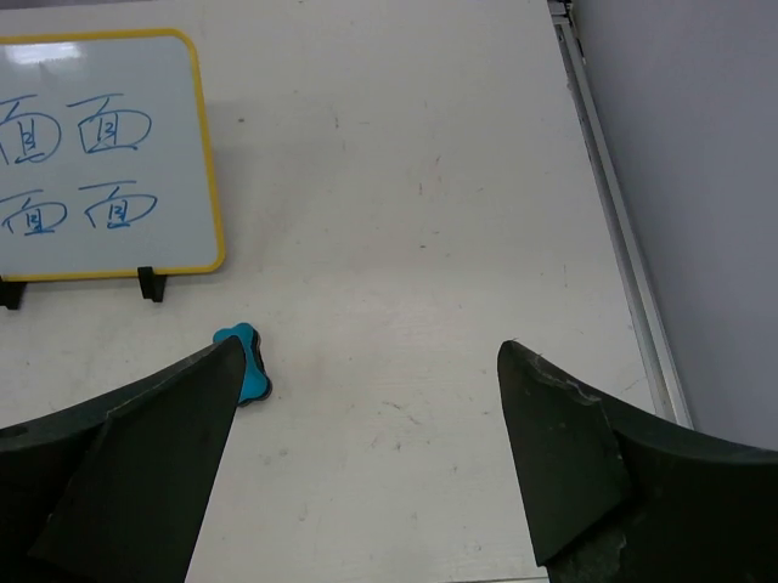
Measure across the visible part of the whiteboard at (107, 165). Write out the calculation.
Real span ≈ 21.3 cm
Edge pixels: (101, 32), (113, 277)
Span in the image = √((113 − 101)² + (277 − 32)²) = 245 px
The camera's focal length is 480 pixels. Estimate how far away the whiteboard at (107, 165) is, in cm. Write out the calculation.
Distance from the camera = focal length × real span / span in the image = 480 × 21.3 / 245 = 41.7 cm
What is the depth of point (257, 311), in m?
0.463
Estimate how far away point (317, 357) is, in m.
0.445
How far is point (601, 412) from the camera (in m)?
0.091
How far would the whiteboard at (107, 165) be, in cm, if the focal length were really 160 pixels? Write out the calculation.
Distance from the camera = focal length × real span / span in the image = 160 × 21.3 / 245 = 13.9 cm
